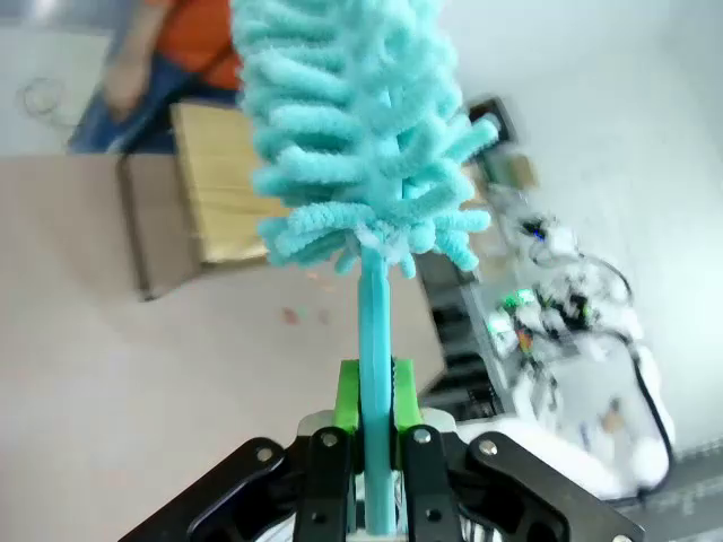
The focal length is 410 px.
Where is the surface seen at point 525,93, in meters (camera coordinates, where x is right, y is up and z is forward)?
(1.494, 1.887, 3.403)

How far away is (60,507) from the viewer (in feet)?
1.02

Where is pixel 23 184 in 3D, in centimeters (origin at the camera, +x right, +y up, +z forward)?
(-43.6, 13.3, 36.8)

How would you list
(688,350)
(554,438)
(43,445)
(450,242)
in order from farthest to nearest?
(688,350), (554,438), (43,445), (450,242)

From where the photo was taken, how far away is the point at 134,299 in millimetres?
483

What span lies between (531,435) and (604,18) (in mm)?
3028

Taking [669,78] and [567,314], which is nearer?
[567,314]

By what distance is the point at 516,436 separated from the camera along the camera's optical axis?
85.7 centimetres

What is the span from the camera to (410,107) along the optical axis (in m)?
0.11

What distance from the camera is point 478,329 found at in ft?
7.16

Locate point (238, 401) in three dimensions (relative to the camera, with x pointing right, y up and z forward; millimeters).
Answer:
(-193, -164, 566)

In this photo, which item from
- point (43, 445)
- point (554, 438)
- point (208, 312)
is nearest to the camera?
point (43, 445)

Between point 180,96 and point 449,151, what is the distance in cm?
42.6

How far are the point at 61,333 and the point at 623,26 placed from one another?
370.0cm

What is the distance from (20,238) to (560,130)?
13.051 feet

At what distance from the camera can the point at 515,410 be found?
2.15 metres

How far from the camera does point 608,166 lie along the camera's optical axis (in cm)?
317.2

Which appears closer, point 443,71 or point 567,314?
point 443,71

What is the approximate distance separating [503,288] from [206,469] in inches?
97.43

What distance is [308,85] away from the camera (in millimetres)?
109

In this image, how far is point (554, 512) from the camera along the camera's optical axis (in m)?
0.08

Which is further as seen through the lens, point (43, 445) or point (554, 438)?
point (554, 438)

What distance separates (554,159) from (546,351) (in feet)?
6.10
